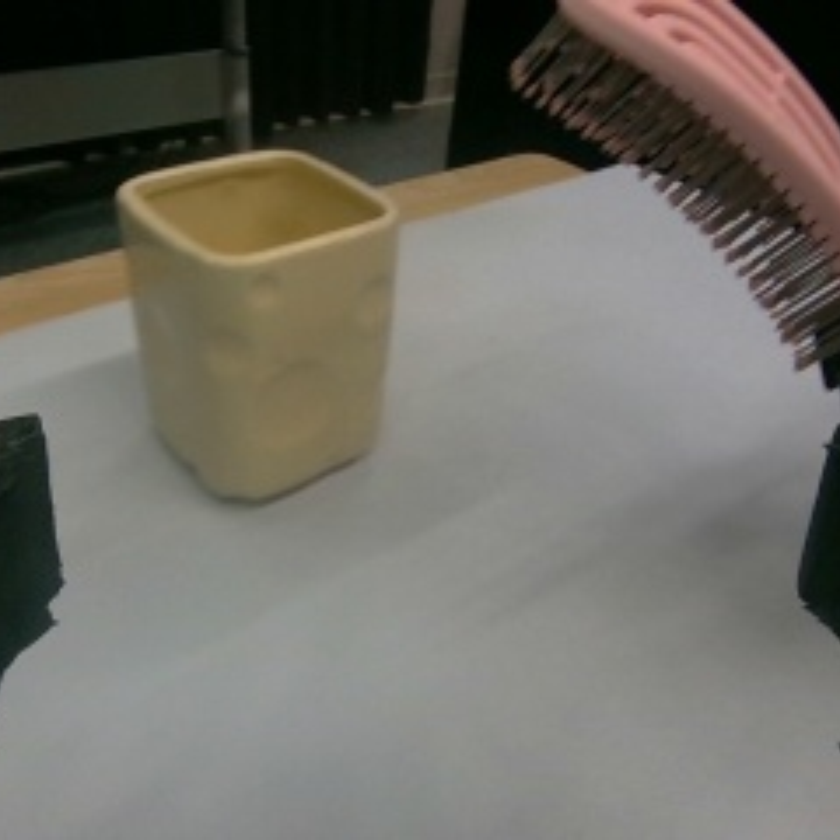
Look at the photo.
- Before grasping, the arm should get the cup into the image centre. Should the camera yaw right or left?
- Left
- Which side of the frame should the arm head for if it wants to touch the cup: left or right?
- Left
